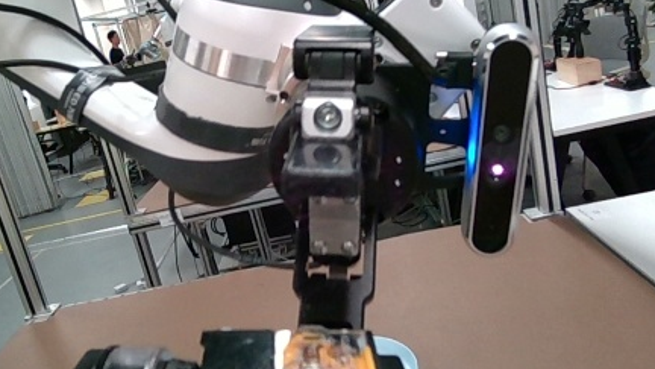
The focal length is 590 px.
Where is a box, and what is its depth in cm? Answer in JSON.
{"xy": [578, 72], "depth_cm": 242.6}
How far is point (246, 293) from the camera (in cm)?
118.5
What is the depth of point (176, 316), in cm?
115.4
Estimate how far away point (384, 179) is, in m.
0.268
